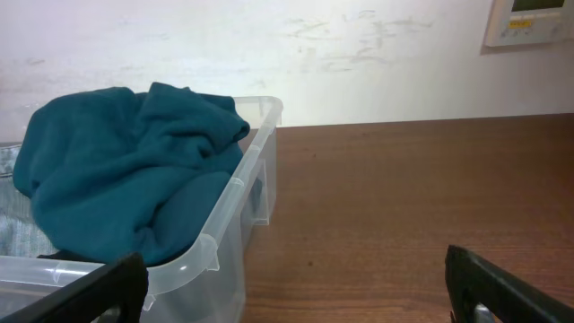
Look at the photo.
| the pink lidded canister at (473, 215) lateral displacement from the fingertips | No pink lidded canister in this image |
| remaining stroke from the fingertips to the teal garment at (117, 161) | 0.127 m |
